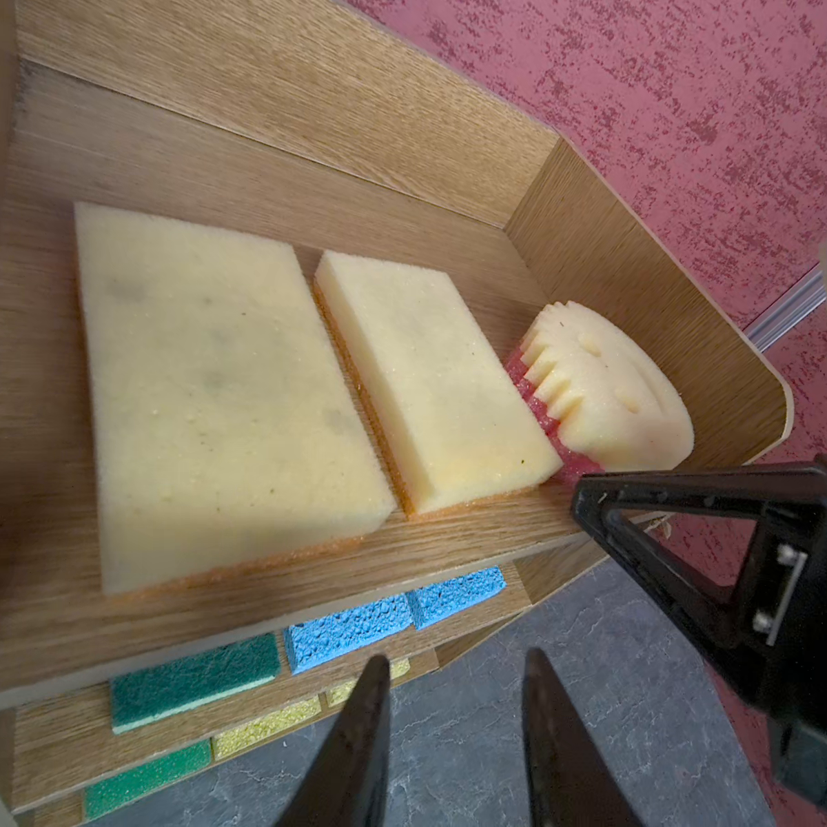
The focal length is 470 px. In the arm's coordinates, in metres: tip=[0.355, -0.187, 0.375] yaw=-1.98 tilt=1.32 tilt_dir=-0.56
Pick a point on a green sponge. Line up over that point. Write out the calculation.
Green sponge: pixel (174, 687)
Spot straight below the gripper: (402, 714)
Error right in the image: about -0.045 m
Error up in the image: about 0.043 m
Image right, in the arm's axes = (cos(yaw), sin(yaw)) = (cos(-1.98), sin(-1.98)) = (-0.398, -0.917)
Image up, in the arm's axes = (-sin(yaw), cos(yaw)) = (0.917, -0.398)
Move = error right * image right + error up * image up = -0.045 * (-0.398, -0.917) + 0.043 * (0.917, -0.398) = (0.057, 0.024) m
Goal = tip + move = (0.355, -0.187) + (0.057, 0.024) = (0.412, -0.163) m
Distance to move = sqrt(0.057^2 + 0.024^2) = 0.062 m
Lined up to begin with (within 0.02 m)? 0.062 >= 0.02, so no
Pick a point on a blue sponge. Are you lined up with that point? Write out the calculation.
Blue sponge: pixel (436, 601)
Spot straight below the gripper: (402, 714)
Error right in the image: about 0.090 m
Error up in the image: about 0.113 m
Image right, in the arm's axes = (cos(yaw), sin(yaw)) = (cos(-1.98), sin(-1.98)) = (-0.398, -0.917)
Image up, in the arm's axes = (-sin(yaw), cos(yaw)) = (0.917, -0.398)
Move = error right * image right + error up * image up = 0.090 * (-0.398, -0.917) + 0.113 * (0.917, -0.398) = (0.068, -0.128) m
Goal = tip + move = (0.355, -0.187) + (0.068, -0.128) = (0.423, -0.315) m
Distance to move = sqrt(0.068^2 + (-0.128)^2) = 0.145 m
Lined up (within 0.02 m)? 0.145 >= 0.02, so no
